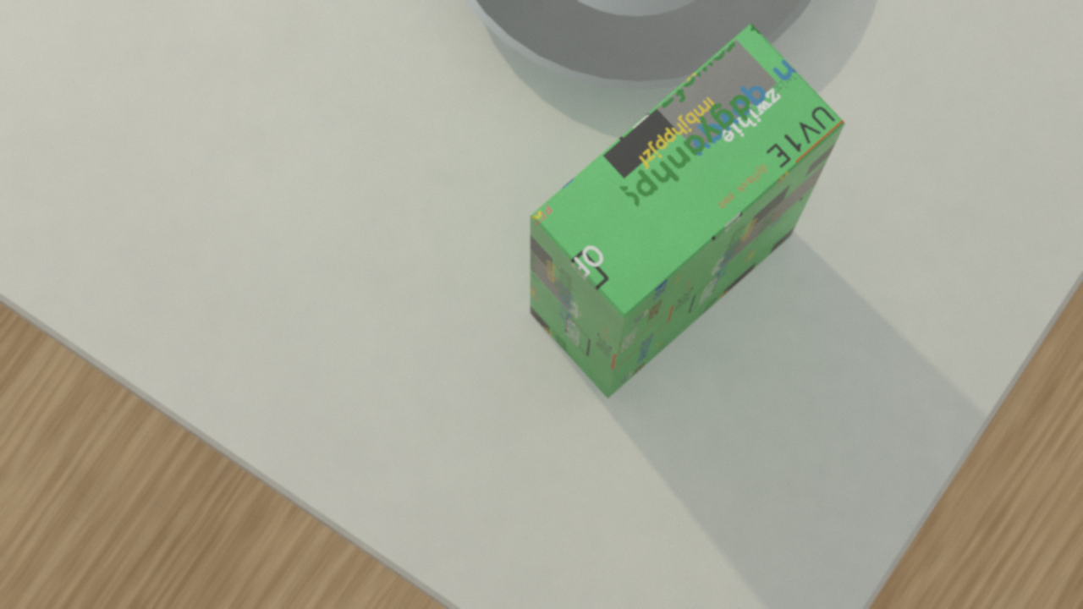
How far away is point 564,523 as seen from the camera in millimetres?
892

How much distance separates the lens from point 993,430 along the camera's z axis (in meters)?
1.512

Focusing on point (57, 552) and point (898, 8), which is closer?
point (898, 8)

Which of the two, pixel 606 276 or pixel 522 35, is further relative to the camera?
pixel 522 35

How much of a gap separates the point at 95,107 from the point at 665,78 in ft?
0.680

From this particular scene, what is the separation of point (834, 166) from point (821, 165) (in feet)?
0.397

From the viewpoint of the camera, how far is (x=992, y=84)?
0.922 meters

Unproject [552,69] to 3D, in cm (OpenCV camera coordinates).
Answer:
(0.4, -8.3, 89.8)

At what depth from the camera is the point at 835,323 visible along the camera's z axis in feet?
2.970

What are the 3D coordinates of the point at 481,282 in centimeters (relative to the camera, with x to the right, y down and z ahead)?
(-2.2, -0.8, 90.7)

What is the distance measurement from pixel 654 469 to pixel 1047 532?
664 millimetres

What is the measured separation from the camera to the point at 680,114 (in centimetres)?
75.2

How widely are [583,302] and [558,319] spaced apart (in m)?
0.073

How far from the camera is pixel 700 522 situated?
89.2 centimetres

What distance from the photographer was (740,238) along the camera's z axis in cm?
79.6

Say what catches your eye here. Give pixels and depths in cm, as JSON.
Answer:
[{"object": "box", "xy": [678, 210], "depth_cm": 74.6}]

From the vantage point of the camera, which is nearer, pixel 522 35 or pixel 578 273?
pixel 578 273

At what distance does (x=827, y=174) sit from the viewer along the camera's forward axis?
91.5cm
